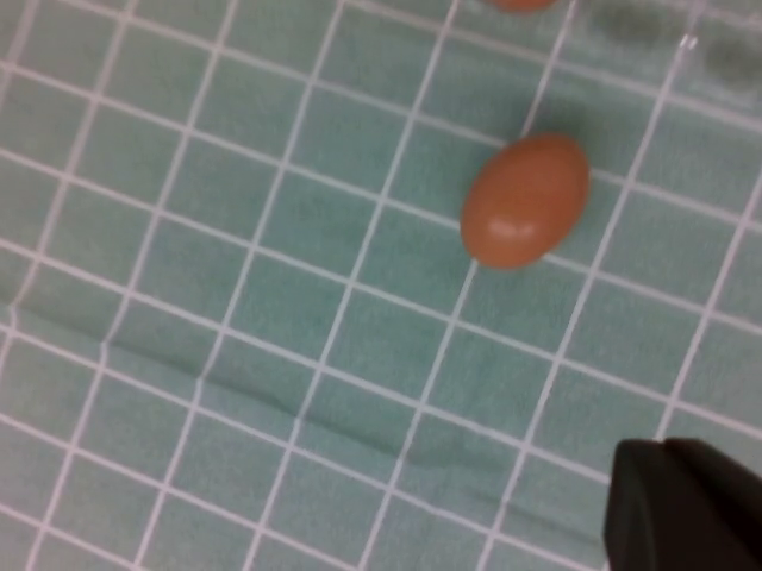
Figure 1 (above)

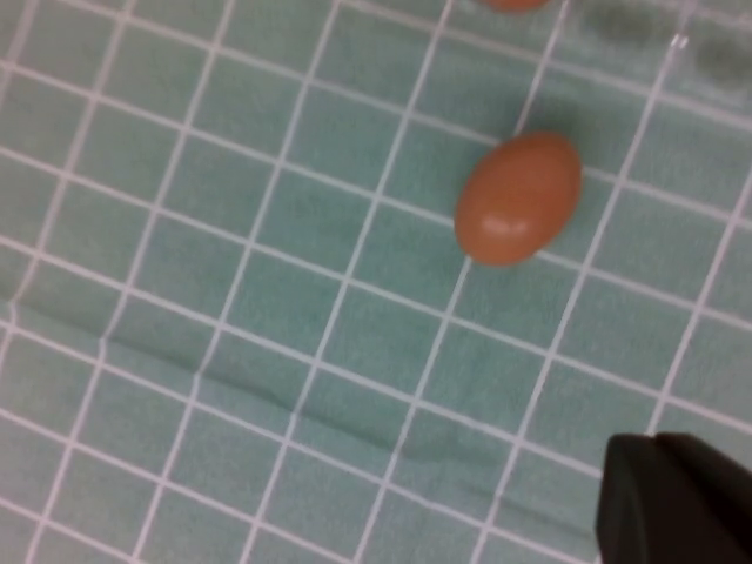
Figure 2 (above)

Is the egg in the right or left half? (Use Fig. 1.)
Right.
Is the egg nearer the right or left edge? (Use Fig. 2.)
Right.
